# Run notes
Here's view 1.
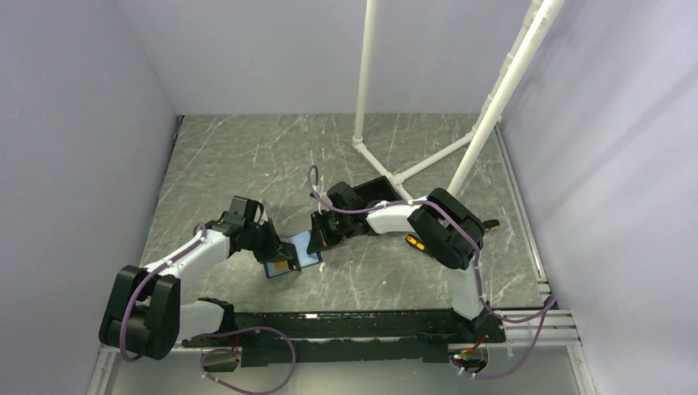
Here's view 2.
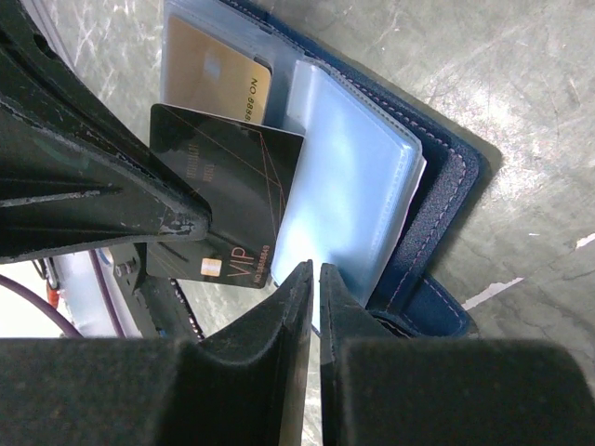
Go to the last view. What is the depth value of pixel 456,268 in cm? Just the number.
11.5
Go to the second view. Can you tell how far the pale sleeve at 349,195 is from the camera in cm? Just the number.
13.3
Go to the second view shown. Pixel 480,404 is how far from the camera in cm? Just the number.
2.9
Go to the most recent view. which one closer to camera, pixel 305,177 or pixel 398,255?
pixel 398,255
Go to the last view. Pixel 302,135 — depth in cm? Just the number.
14.5
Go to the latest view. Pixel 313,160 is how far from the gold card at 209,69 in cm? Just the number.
5.3
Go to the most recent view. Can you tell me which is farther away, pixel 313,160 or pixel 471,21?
pixel 313,160
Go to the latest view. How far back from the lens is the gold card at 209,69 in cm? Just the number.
15.2
